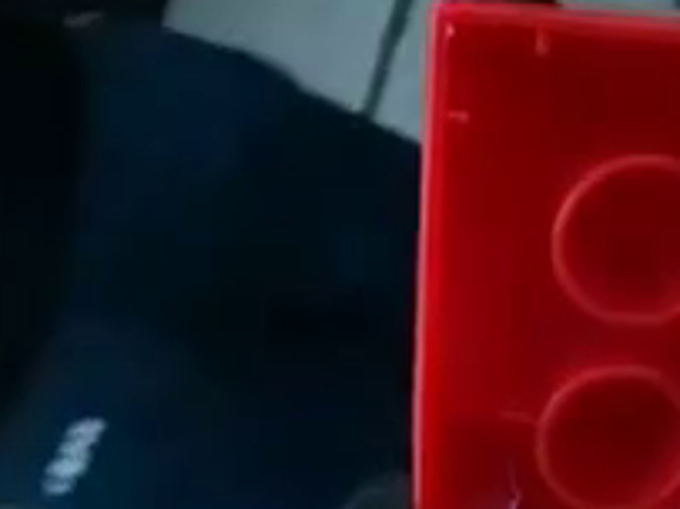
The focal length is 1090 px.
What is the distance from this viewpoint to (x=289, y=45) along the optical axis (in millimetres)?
3149

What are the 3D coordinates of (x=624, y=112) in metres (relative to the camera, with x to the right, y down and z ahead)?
(0.020, -0.010, 0.074)

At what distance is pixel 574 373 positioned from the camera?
7.9 centimetres

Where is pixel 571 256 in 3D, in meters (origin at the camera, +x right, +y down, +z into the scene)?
(0.017, 0.000, 0.077)

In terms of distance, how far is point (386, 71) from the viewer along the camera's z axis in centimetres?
266.5

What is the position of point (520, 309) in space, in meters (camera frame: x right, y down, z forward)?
(0.013, 0.004, 0.078)

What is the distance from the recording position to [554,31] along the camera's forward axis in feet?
0.242

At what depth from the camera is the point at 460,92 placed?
75 mm

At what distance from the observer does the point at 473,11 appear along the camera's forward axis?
0.074 m

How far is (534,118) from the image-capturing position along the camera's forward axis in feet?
0.246

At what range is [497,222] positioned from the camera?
0.077m

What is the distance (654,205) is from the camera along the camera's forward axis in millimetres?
76
